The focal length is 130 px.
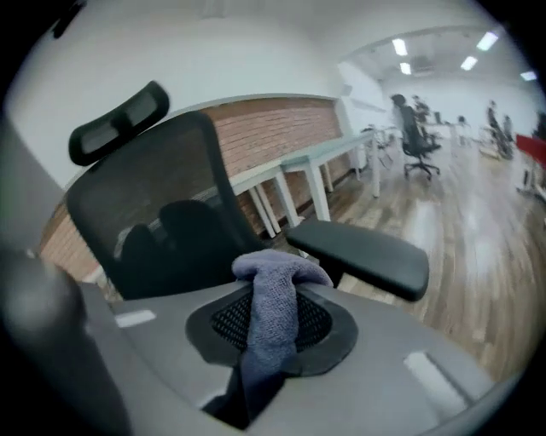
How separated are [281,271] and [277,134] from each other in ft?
4.972

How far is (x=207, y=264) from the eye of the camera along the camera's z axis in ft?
0.997

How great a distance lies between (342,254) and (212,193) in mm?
316

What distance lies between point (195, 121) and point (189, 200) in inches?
9.03

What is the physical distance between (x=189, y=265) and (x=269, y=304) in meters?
0.305

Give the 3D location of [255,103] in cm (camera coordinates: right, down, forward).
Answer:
(-20.4, -115.9, 105.4)

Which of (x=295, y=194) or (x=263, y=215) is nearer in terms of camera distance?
(x=263, y=215)

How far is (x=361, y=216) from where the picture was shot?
115.6 cm

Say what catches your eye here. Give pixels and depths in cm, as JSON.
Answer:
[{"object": "grey-blue cloth", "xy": [277, 267], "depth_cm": 8.8}]

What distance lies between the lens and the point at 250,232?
0.350 metres

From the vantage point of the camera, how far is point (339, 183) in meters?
1.990

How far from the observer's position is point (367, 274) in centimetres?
13.4

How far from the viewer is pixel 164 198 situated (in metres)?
0.254

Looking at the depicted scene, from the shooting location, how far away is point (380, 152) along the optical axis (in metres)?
2.150

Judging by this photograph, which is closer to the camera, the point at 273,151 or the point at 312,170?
the point at 312,170

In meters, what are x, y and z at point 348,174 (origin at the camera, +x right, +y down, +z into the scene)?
(1.363, -0.800, 2.157)

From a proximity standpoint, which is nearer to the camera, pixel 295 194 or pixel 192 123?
pixel 192 123

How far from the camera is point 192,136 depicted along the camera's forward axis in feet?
0.919
